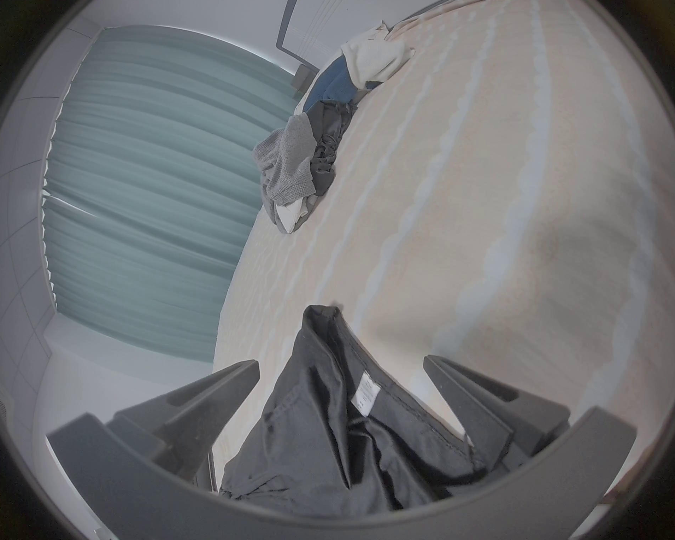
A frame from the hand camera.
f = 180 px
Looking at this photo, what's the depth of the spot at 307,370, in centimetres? That's 16 centimetres.
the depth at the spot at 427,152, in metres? Close to 0.14 metres.
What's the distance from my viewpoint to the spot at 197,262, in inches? Maybe 56 inches.
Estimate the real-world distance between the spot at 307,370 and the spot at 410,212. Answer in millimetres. I'd say 173 millimetres.
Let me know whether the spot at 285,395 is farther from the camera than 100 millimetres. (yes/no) yes
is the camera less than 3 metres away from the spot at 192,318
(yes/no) yes
